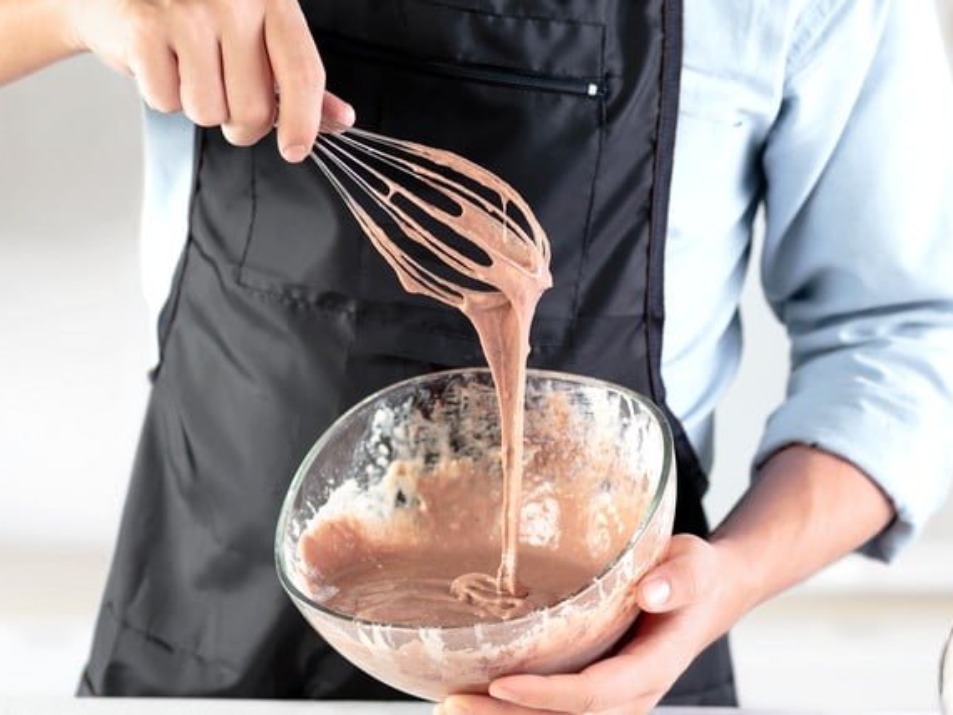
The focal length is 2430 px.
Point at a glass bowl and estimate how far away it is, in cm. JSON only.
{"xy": [555, 460], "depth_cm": 125.3}
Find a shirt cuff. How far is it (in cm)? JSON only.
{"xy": [873, 456], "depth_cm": 141.2}
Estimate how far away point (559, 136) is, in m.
1.397
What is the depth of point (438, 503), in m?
1.275
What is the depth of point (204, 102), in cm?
119.4
